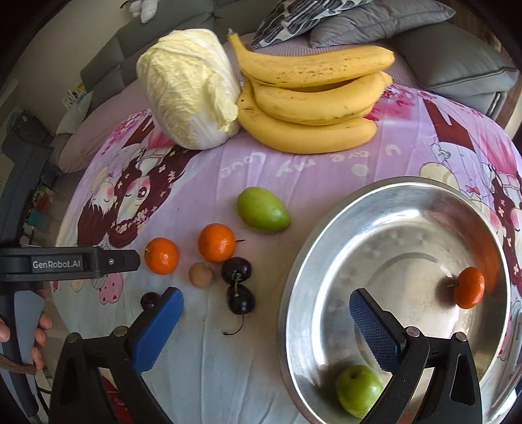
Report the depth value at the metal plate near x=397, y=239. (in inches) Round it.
That's 6 inches.
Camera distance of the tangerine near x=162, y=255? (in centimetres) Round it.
Depth: 19 centimetres.
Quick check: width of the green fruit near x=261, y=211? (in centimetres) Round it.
4 centimetres or so.
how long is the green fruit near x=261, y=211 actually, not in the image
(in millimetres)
50 millimetres end to end.
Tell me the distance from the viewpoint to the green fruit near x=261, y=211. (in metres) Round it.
0.17 metres.
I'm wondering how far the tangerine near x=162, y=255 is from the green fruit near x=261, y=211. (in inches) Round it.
My estimate is 4 inches.
